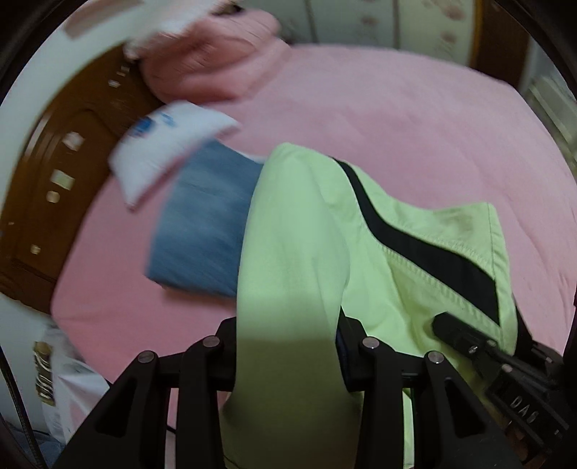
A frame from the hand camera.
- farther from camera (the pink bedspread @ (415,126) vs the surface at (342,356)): pink bedspread @ (415,126)
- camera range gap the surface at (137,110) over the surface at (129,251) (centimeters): 23.6
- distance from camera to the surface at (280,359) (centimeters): 7.1
